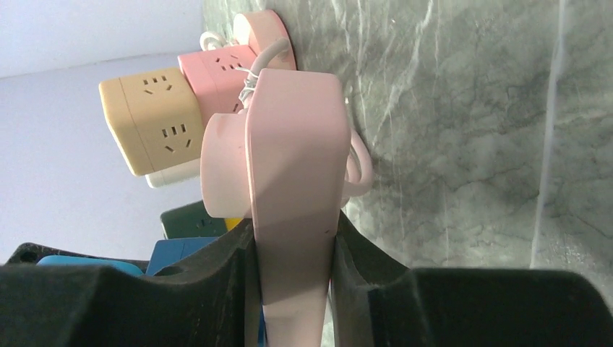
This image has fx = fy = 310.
### Not the pixel distance, the real one: how far is the surface at (274, 16) from the surface at (436, 40)? (Unit: centimeters) Round it.
17

### Depth to the surface at (304, 274), please. (Unit: centimeters) Round it.
11

### Distance of the surface at (280, 262) from the lens? (Unit: centimeters) Round it.
11

